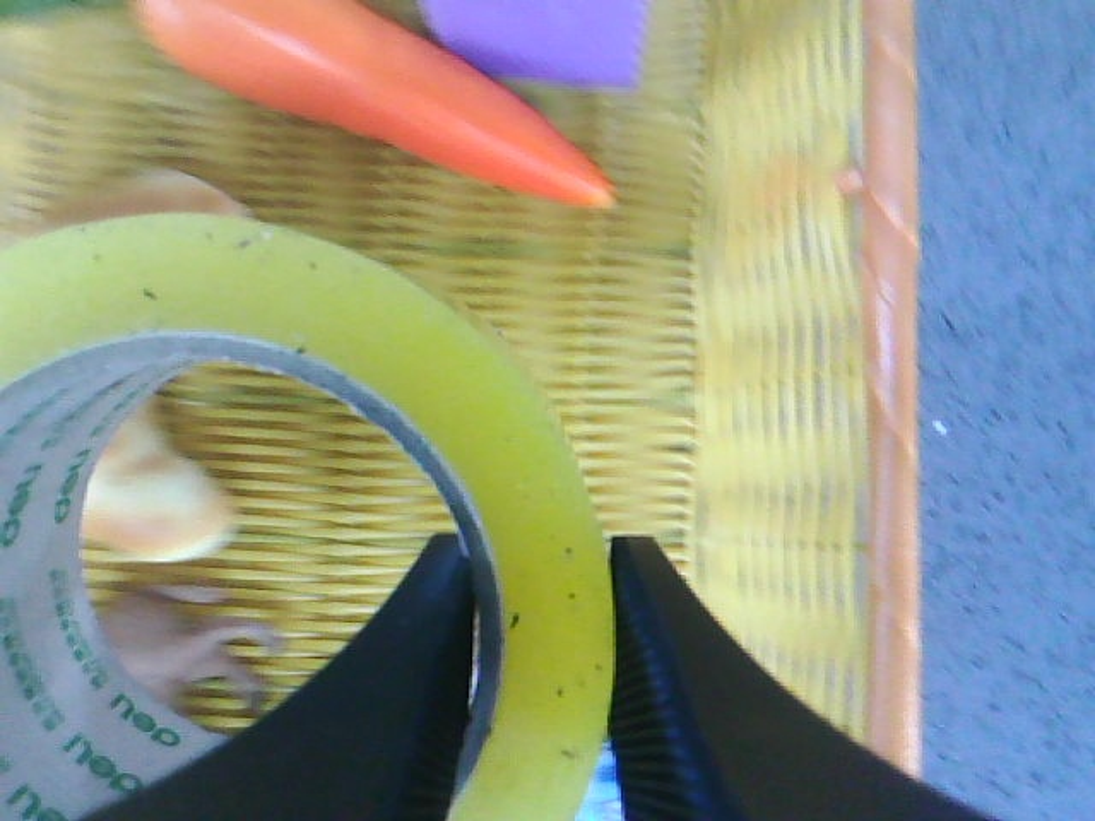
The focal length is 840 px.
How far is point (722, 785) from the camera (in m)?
0.061
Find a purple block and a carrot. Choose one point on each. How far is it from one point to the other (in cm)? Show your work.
Purple block: at (584, 43), depth ≈ 24.1 cm
Carrot: at (325, 60), depth ≈ 24.2 cm
Difference in the image plane ≈ 7.4 cm
Depth difference = 24.2 - 24.1 = 0.1 cm
Distance = √(difference in the image plane² + depth difference²) = √(7.4² + 0.1²) = 7.4 cm
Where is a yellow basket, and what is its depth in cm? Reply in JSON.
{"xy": [716, 329], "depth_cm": 25.8}
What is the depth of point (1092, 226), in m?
0.278
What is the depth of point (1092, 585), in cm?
26.8
